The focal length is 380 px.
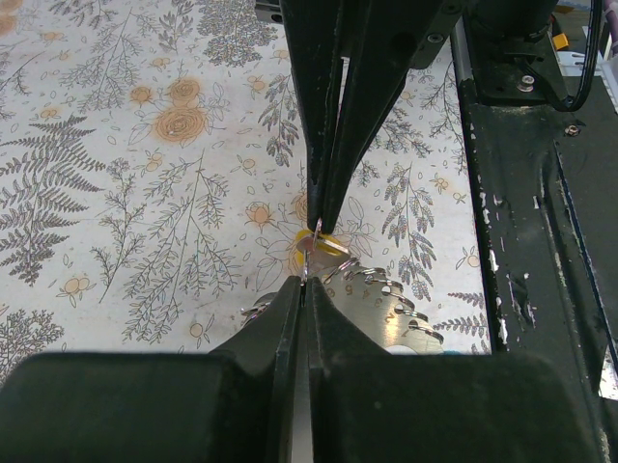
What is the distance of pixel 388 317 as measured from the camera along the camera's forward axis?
0.16 meters

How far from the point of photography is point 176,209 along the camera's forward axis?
0.27 meters

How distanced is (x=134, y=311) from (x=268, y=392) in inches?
8.64

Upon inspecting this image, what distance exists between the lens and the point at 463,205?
10.55 inches

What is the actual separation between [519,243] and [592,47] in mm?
150

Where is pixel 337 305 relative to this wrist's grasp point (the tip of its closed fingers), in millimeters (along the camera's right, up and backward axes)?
(15, -10, -7)

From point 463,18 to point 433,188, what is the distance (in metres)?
0.21

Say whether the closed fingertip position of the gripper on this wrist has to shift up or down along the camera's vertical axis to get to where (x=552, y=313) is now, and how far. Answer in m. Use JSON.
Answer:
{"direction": "down", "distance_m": 0.029}

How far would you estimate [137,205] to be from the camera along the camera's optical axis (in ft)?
0.91

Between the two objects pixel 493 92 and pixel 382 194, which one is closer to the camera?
pixel 382 194

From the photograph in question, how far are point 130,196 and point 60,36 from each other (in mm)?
236

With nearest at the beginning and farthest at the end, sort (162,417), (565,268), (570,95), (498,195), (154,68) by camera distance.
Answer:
(162,417)
(565,268)
(498,195)
(570,95)
(154,68)

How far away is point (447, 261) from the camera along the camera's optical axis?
24.8 cm

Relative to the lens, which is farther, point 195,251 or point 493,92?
point 493,92

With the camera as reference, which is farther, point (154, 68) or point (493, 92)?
point (154, 68)

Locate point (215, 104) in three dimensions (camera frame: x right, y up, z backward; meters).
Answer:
(-0.083, 0.115, -0.326)

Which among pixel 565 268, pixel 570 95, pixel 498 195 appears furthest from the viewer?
pixel 570 95

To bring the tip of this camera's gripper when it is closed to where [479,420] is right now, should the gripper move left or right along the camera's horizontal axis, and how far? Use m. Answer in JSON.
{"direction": "right", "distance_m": 0.018}

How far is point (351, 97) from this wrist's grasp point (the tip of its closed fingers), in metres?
0.07

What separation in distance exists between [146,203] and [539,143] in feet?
1.00

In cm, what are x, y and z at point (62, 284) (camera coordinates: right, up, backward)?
(-16.7, -3.2, -24.9)

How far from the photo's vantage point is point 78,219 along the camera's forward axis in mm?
273

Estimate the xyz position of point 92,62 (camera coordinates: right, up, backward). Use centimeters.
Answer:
(-21.2, 16.9, -36.0)

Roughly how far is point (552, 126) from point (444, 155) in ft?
0.30

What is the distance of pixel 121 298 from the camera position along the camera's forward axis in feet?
0.80

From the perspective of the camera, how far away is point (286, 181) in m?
0.28

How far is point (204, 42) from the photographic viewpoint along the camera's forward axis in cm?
36.7
